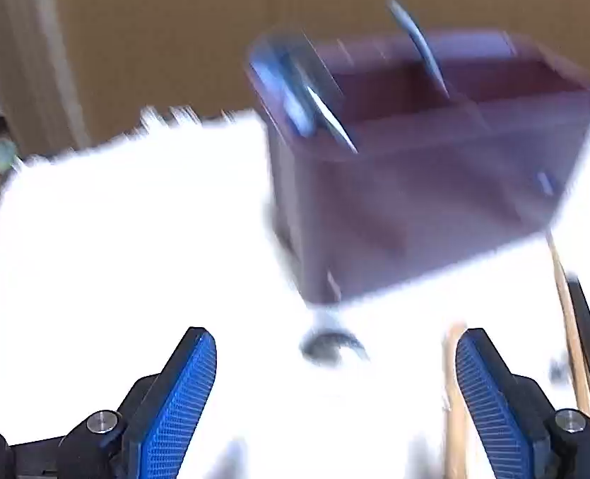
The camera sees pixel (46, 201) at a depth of 29.9 cm.
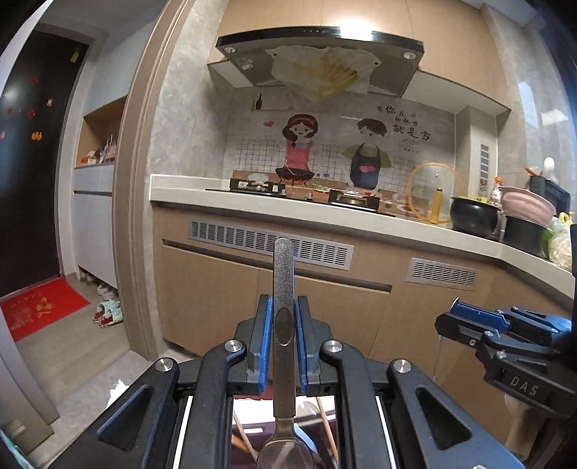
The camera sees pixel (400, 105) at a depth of 105.0 cm.
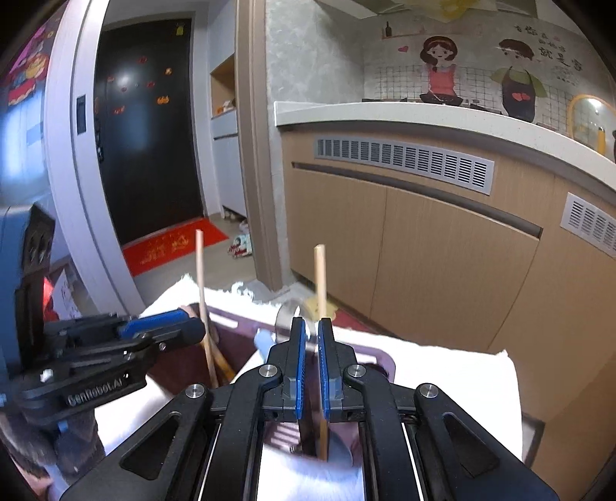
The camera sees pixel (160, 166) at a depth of 175.2 cm.
